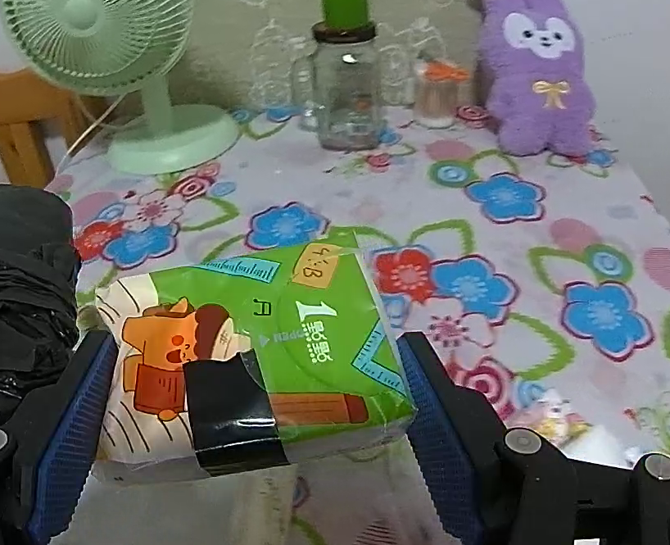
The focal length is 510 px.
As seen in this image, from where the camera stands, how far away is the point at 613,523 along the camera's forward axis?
0.07m

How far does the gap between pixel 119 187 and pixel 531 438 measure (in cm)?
55.1

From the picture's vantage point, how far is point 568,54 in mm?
511

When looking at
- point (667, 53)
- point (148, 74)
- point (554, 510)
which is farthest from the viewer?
point (667, 53)

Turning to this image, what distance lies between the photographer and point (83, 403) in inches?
3.51

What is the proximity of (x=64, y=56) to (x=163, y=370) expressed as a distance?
45.5 cm

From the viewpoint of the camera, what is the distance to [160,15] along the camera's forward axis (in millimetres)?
416

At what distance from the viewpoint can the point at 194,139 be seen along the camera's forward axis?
0.57 metres

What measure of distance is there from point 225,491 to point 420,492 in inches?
4.28

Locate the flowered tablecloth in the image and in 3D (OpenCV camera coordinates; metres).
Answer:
(545, 271), at (0.177, 0.003, 0.399)

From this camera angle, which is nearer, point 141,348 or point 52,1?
point 141,348

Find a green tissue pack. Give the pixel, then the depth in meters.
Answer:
(260, 356), 0.110 meters

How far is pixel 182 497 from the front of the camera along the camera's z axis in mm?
258

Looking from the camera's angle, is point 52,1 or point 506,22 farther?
point 506,22

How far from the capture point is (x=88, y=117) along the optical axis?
0.66 metres

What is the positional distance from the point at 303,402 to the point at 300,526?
18.5cm

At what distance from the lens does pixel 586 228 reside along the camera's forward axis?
1.438ft

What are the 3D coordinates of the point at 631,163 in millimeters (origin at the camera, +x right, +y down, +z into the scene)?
(488, -156, 702)

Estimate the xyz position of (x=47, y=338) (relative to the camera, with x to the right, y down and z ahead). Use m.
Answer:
(-0.081, 0.021, 0.127)
